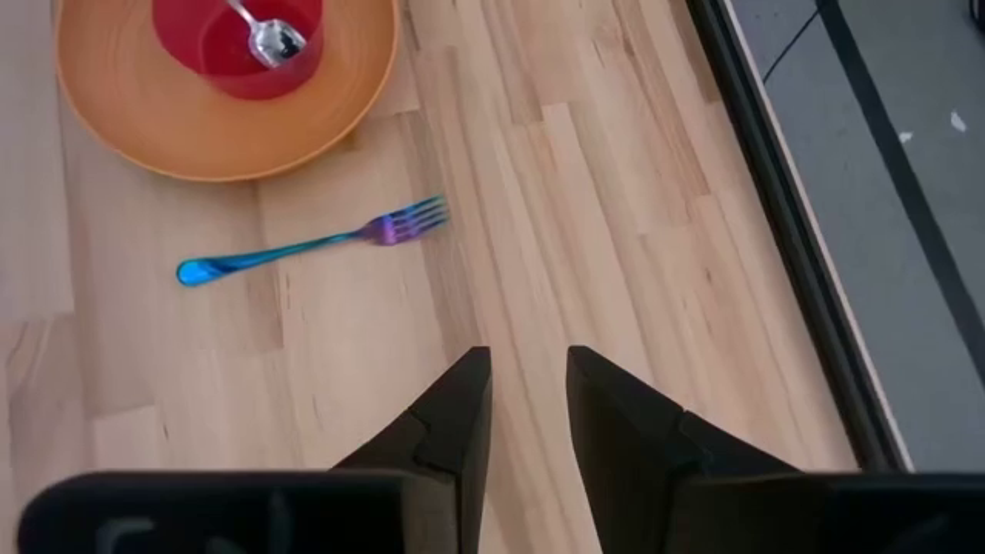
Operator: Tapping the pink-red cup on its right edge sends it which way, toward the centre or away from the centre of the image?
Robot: Away from the centre
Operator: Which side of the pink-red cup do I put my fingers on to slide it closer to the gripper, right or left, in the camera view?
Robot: Left
